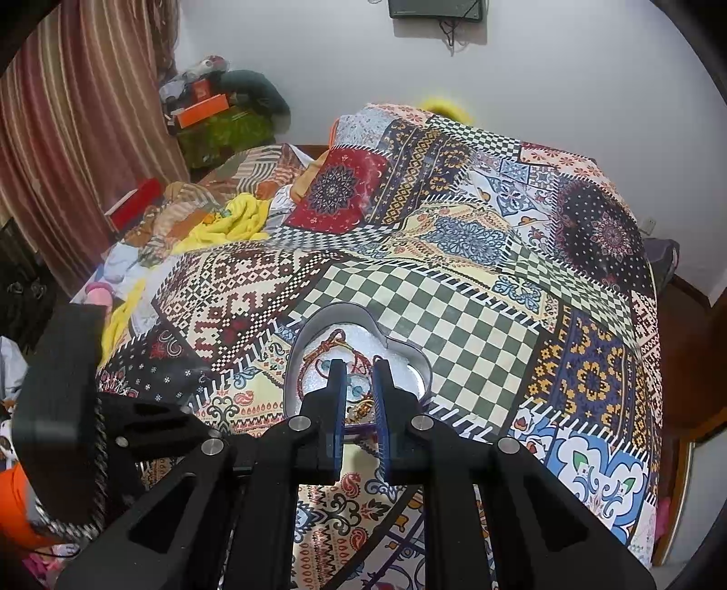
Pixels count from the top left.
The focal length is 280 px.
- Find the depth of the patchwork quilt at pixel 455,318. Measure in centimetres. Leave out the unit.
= 22.5
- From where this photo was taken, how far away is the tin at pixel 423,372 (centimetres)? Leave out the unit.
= 17.8
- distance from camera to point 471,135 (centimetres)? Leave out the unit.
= 55.8
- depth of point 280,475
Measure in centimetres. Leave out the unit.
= 5.7
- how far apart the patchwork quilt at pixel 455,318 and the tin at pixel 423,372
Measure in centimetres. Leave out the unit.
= 6.9
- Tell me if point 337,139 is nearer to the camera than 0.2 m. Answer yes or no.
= No
